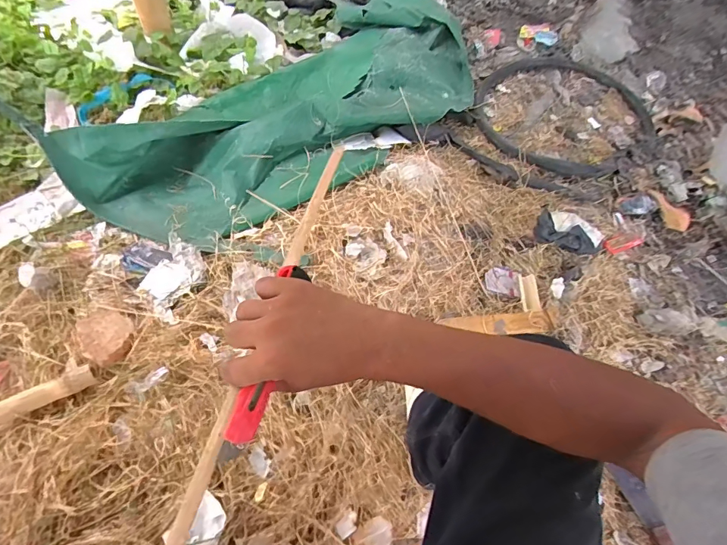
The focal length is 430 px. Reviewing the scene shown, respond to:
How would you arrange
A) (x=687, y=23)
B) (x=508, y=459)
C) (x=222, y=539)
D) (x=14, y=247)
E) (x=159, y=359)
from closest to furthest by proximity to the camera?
(x=508, y=459) → (x=222, y=539) → (x=159, y=359) → (x=14, y=247) → (x=687, y=23)

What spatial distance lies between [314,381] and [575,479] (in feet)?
0.824

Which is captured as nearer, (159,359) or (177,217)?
(159,359)

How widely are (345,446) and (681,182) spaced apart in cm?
125.3

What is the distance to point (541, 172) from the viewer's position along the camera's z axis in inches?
45.83

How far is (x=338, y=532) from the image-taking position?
27.86 inches

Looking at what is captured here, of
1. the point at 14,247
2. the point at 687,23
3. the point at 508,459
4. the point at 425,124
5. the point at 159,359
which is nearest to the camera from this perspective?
the point at 508,459

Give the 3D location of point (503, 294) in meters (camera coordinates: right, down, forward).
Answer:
(0.304, 0.049, 0.930)

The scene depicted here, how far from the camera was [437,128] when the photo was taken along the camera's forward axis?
1.255m

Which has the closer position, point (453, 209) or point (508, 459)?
point (508, 459)

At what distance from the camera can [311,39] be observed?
4.987ft

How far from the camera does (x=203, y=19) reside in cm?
145.2

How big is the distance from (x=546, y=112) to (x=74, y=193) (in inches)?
52.82

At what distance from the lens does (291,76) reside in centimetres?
135.9

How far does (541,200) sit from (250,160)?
2.487ft

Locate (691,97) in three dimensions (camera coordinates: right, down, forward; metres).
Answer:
(1.129, -0.604, 1.472)

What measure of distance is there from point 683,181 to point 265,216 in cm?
123.6

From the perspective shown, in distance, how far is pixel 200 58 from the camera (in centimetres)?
134.2

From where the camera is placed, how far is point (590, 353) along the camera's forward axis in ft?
2.932

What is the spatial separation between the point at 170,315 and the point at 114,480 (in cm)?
30.9

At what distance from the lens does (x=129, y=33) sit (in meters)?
1.413

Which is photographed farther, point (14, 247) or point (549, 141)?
point (549, 141)

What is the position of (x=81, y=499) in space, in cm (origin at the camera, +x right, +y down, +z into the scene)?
(-46.6, 37.5, 70.5)
